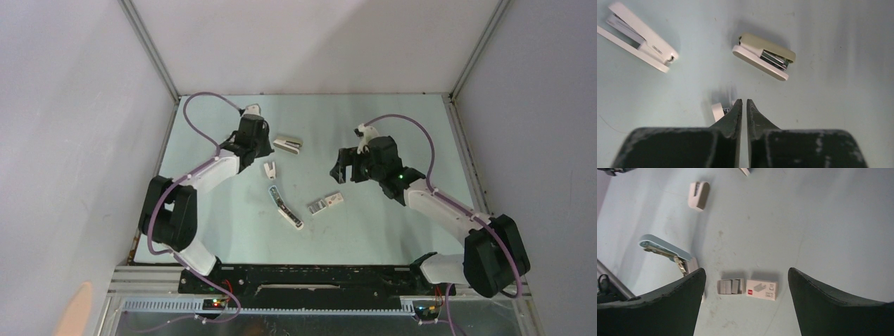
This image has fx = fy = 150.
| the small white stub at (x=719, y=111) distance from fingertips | 0.11 m. |
